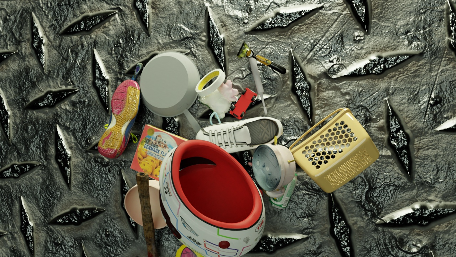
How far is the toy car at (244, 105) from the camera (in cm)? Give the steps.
Opposite edges: (252, 90), (234, 117)
Real size ≈ 9.0 cm
Size in the image = √((252 - 234)² + (117 - 90)²) = 32 px
Focal length ≈ 330 px
Distance from the camera = focal length × real size / size in the image = 330 × 9.0 / 32 = 92.8 cm
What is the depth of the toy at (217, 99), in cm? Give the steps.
Opposite edges: (232, 82), (210, 108)
Real size ≈ 9.7 cm
Size in the image = √((232 - 210)² + (108 - 82)²) = 34 px
Distance from the camera = focal length × real size / size in the image = 330 × 9.7 / 34 = 94.1 cm
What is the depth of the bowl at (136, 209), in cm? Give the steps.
Opposite edges: (154, 179), (154, 228)
Real size ≈ 14.3 cm
Size in the image = 228 - 179 = 49 px
Distance from the camera = focal length × real size / size in the image = 330 × 14.3 / 49 = 96.3 cm
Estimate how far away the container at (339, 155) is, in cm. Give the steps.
Opposite edges: (306, 173), (363, 128)
Real size ≈ 18.6 cm
Size in the image = √((363 - 306)² + (173 - 128)²) = 73 px
Distance from the camera = focal length × real size / size in the image = 330 × 18.6 / 73 = 84.1 cm
